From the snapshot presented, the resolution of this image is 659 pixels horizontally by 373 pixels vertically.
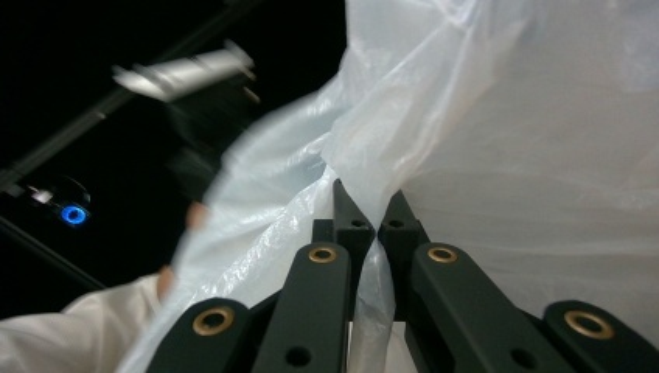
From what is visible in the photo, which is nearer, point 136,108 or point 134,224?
point 136,108

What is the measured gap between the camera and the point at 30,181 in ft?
3.490

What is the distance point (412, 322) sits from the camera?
75 millimetres

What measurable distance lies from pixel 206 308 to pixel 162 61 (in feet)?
3.696

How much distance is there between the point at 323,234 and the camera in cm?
9.2

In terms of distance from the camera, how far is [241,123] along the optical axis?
0.853 feet

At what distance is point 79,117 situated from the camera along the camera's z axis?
1.009m

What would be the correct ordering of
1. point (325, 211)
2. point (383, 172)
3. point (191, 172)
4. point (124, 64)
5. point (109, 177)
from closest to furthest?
point (383, 172)
point (325, 211)
point (191, 172)
point (124, 64)
point (109, 177)

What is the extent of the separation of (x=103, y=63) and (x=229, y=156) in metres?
0.983

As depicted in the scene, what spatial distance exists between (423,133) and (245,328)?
8.6 cm

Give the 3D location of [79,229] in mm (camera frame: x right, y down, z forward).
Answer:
(-876, 152, 1180)

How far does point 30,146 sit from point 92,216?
0.290 metres

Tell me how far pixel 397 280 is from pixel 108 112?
1.193 meters

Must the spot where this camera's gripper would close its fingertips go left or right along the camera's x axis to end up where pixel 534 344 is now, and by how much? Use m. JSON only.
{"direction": "right", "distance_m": 0.022}

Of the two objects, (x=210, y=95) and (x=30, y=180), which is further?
(x=30, y=180)

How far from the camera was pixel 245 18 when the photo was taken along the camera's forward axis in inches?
39.69

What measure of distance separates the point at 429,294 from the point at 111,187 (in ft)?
4.367

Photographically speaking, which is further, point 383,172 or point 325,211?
point 325,211

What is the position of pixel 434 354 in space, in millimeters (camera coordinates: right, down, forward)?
(21, 33, 66)

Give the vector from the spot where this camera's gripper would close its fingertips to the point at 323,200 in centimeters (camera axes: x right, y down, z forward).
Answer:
(-1.1, -0.1, 2.5)

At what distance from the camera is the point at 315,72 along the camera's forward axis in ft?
3.808

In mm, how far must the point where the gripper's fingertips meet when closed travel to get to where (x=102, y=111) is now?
1165

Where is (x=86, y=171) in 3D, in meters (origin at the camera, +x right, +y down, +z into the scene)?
(-0.800, -0.048, 1.106)

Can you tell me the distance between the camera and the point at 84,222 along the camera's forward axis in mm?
1176

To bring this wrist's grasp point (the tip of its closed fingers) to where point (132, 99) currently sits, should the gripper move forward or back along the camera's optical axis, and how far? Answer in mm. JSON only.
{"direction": "forward", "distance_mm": 942}

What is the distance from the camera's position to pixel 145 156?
114.3cm

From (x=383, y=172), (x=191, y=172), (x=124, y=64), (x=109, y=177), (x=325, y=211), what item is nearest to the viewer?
(x=383, y=172)
